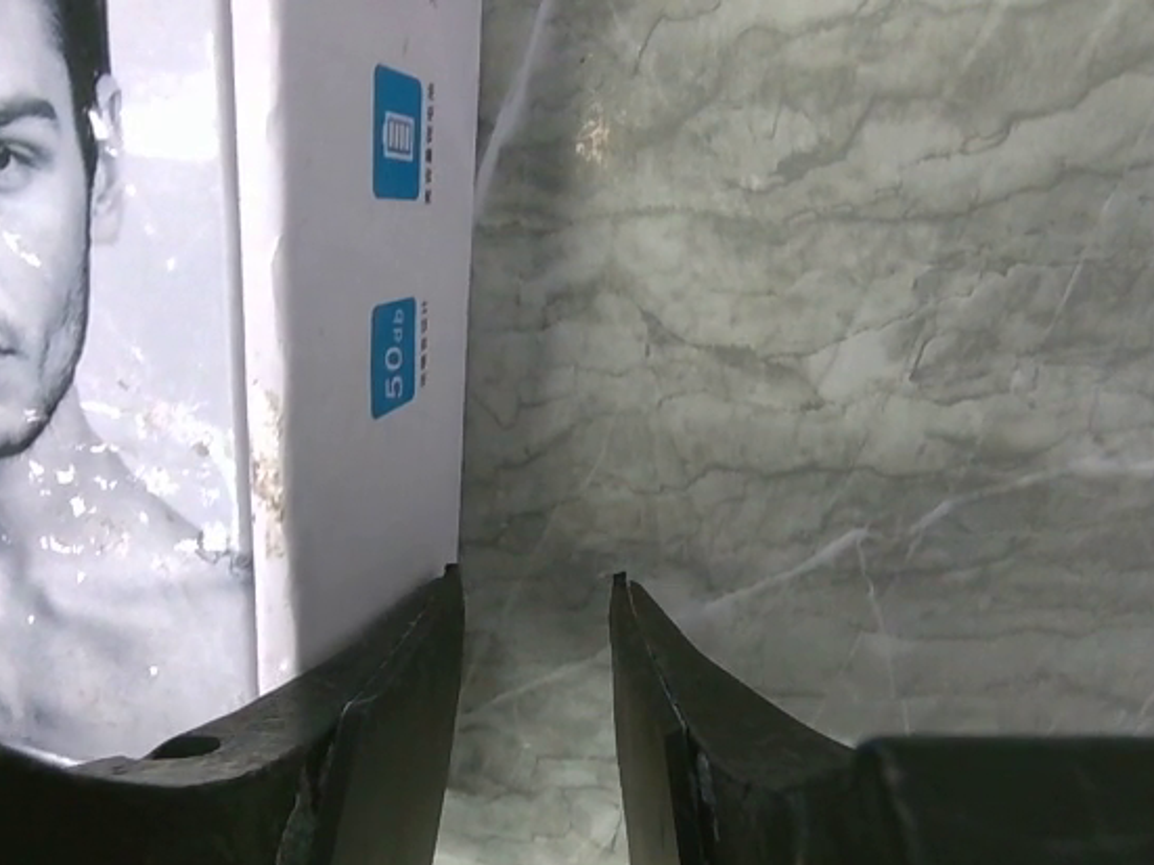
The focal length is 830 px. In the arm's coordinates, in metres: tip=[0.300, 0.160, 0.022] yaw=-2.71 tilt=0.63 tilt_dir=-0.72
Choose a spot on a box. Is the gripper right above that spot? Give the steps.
Box: pixel (176, 246)
Going straight down, the gripper lands at: (551, 577)
Offset right in the picture ≈ -0.024 m
Offset up in the picture ≈ 0.062 m
Picture right, in the arm's axes = (cos(yaw), sin(yaw)) = (cos(-2.71), sin(-2.71)) = (-0.908, -0.418)
Picture up, in the arm's axes = (-sin(yaw), cos(yaw)) = (0.418, -0.908)
Move = offset right * picture right + offset up * picture up = -0.024 * (-0.908, -0.418) + 0.062 * (0.418, -0.908) = (0.048, -0.046) m
Goal = tip + move = (0.300, 0.160) + (0.048, -0.046) = (0.348, 0.114) m
Length of the move = sqrt(0.048^2 + (-0.046)^2) = 0.066 m
Lined up (within 0.02 m)? 0.066 >= 0.02, so no
